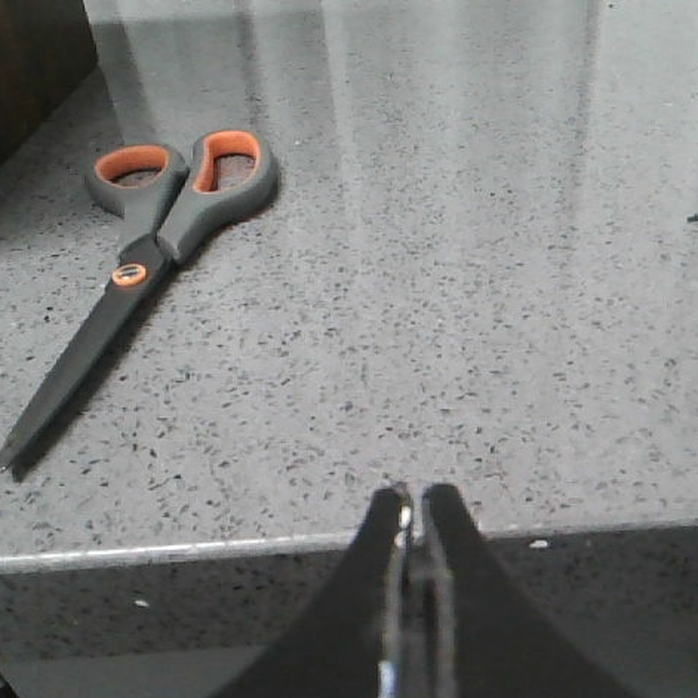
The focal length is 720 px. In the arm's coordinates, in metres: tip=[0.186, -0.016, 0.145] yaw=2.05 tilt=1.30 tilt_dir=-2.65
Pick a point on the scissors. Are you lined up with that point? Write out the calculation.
Scissors: pixel (168, 215)
Going straight down, the gripper lands at: (433, 666)
Error right in the image: about -0.093 m
Error up in the image: about 0.178 m
Image right, in the arm's axes = (cos(yaw), sin(yaw)) = (cos(2.05), sin(2.05)) = (-0.461, 0.887)
Image up, in the arm's axes = (-sin(yaw), cos(yaw)) = (-0.887, -0.461)
Move = error right * image right + error up * image up = -0.093 * (-0.461, 0.887) + 0.178 * (-0.887, -0.461) = (-0.115, -0.165) m
Goal = tip + move = (0.186, -0.016) + (-0.115, -0.165) = (0.071, -0.181) m
Length of the move = sqrt((-0.115)^2 + (-0.165)^2) = 0.201 m
Lined up (within 0.02 m)? 0.201 >= 0.02, so no
